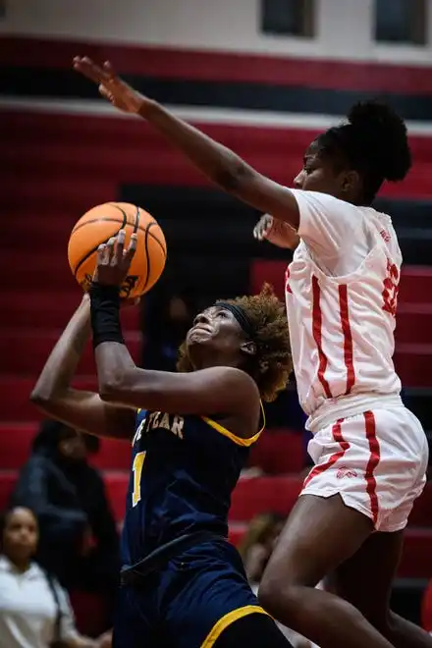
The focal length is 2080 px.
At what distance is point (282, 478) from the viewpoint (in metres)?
13.3

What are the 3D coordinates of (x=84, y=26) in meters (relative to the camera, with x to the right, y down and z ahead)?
(-1.20, -2.73, 19.10)

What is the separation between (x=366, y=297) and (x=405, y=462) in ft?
1.59

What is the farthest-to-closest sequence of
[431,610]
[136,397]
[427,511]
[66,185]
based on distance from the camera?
[66,185] > [427,511] > [431,610] > [136,397]

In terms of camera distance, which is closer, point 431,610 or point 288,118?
point 431,610

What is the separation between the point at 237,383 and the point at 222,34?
13.9 m

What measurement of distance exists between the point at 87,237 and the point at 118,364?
75 cm

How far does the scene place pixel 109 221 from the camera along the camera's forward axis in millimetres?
6129

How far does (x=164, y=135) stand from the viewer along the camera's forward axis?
5233mm

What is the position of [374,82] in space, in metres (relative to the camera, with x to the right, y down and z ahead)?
(1.50, -2.28, 19.74)

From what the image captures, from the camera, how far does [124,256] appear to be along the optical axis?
5591 millimetres

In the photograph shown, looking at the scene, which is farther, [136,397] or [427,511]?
[427,511]

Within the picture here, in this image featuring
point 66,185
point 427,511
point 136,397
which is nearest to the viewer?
point 136,397

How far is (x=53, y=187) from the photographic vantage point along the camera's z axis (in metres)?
18.0

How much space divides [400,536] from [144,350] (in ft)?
27.1

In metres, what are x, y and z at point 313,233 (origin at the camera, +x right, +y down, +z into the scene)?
(0.26, -0.24, 5.55)

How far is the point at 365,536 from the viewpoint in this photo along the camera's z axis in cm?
554

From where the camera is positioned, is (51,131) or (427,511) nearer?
(427,511)

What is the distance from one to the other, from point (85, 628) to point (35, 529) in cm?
84

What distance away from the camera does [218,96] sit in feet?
63.3

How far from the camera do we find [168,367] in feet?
44.0

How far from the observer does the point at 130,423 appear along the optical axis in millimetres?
6355

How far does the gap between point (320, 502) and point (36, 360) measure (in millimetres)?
10104
